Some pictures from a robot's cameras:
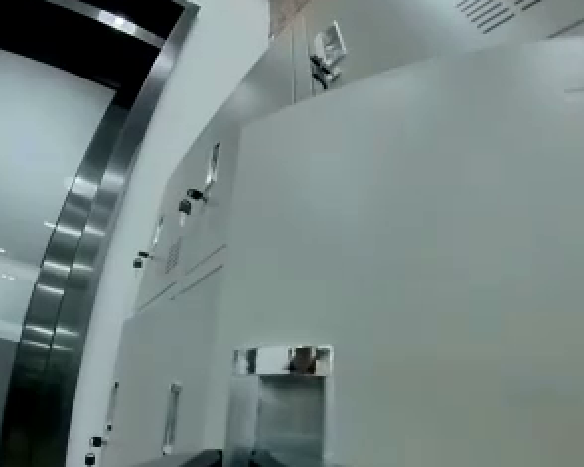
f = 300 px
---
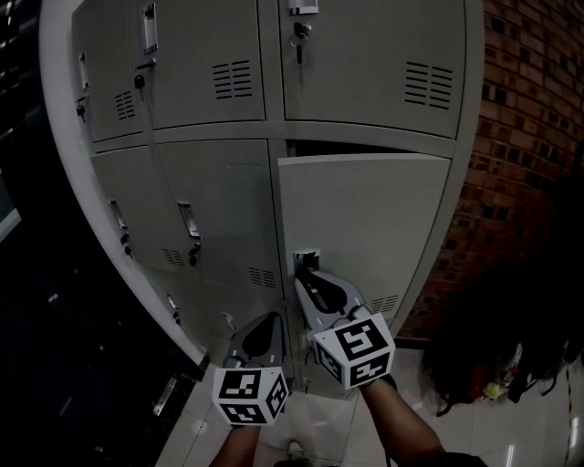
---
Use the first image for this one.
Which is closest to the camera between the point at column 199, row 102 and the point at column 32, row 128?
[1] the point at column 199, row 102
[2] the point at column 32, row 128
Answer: 2
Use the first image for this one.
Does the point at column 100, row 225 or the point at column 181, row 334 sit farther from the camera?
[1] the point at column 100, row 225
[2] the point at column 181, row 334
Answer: 1
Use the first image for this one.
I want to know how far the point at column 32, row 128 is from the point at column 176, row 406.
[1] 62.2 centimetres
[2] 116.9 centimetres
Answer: 2
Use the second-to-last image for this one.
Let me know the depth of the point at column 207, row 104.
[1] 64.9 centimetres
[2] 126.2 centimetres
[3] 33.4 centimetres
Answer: 2
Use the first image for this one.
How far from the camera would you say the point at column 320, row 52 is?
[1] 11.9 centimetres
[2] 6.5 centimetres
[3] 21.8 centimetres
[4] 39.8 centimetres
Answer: 4
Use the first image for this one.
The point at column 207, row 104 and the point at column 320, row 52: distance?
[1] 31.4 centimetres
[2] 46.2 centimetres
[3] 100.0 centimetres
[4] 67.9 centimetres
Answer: 3
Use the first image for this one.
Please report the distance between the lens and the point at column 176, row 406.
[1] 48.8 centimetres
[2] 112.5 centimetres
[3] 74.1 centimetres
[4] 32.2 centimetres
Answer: 4
